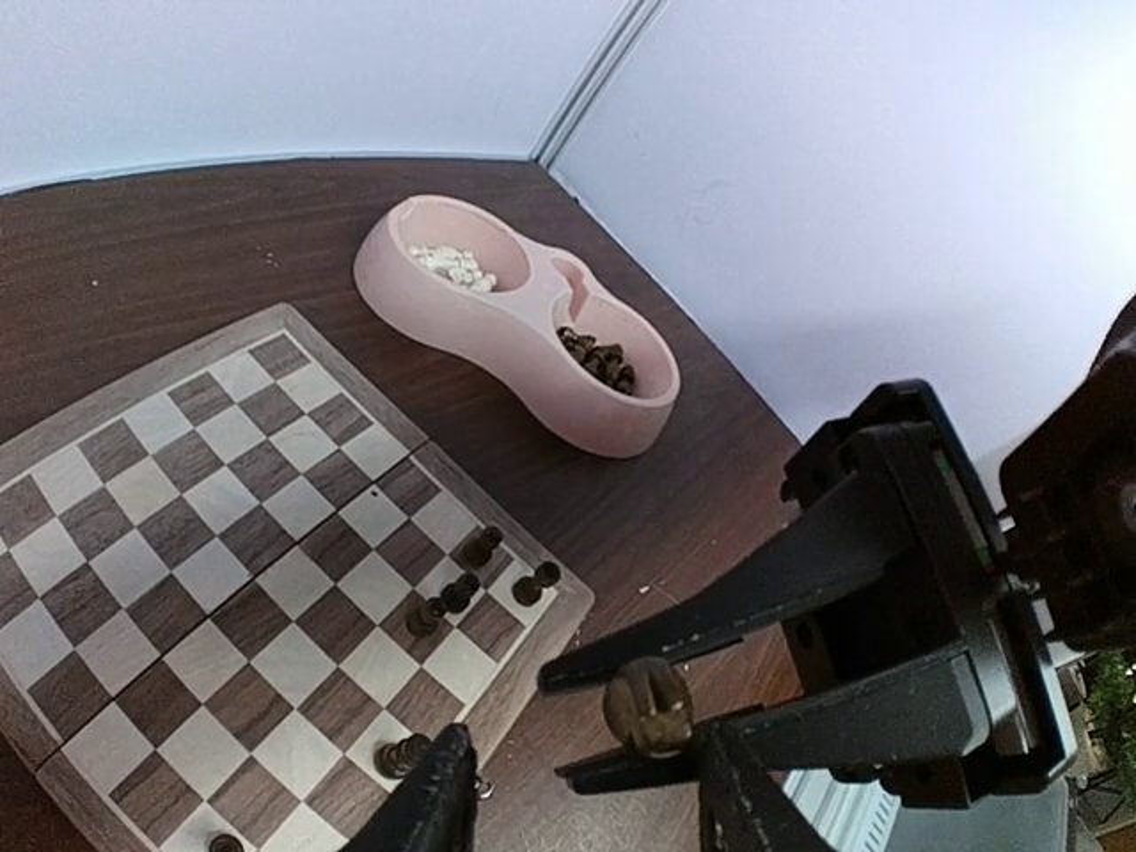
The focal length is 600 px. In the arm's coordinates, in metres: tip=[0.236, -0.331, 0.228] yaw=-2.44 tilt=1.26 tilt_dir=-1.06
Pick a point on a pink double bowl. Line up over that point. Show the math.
Pink double bowl: pixel (515, 338)
Spot straight below the gripper: (590, 752)
Offset right in the picture ≈ 0.030 m (measured parallel to the ground, though from here the point appears left of the landing spot)
Offset up in the picture ≈ 0.349 m
Picture right, in the arm's axes = (cos(yaw), sin(yaw)) = (cos(-2.44), sin(-2.44)) = (-0.764, -0.645)
Picture up, in the arm's axes = (-sin(yaw), cos(yaw)) = (0.645, -0.764)
Move = offset right * picture right + offset up * picture up = 0.030 * (-0.764, -0.645) + 0.349 * (0.645, -0.764) = (0.202, -0.286) m
Goal = tip + move = (0.236, -0.331) + (0.202, -0.286) = (0.438, -0.617) m
Length of the move = sqrt(0.202^2 + (-0.286)^2) = 0.350 m
Already lined up (within 0.02 m)? 0.350 >= 0.02, so no
